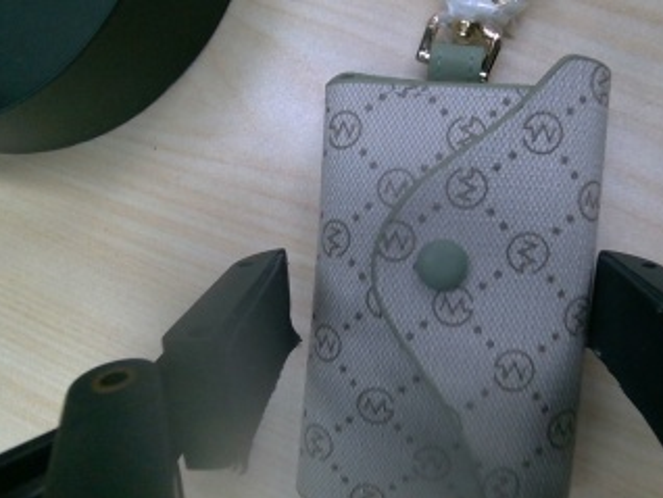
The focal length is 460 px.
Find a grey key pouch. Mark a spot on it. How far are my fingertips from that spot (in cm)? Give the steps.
Where the fingertips would meet: pixel (435, 276), depth ≈ 11.2 cm
Grey key pouch: pixel (459, 282), depth ≈ 9.3 cm
Ahead = object depth - fingertip depth = 9.3 - 11.2 = -1.9 cm
Right of the fingertips ≈ 0.3 cm
Down from the fingertips ≈ 0.0 cm
Distance = √(ahead² + right² + down²) = √((-1.9)² + 0.3² + 0.0²) = 1.9 cm
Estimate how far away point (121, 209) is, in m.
0.130
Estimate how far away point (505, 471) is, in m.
0.094
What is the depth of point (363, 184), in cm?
10.0
